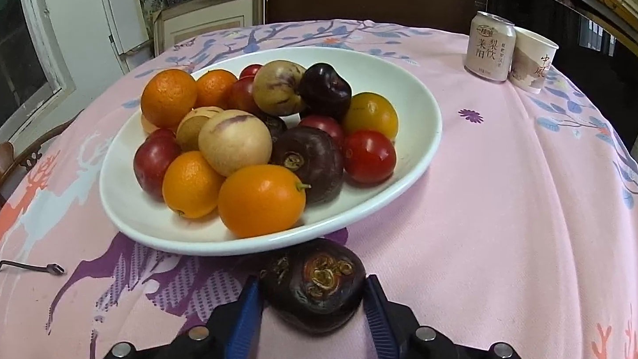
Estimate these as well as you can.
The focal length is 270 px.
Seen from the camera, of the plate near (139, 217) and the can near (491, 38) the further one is the can.
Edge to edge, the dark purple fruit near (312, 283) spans 4.3 centimetres.
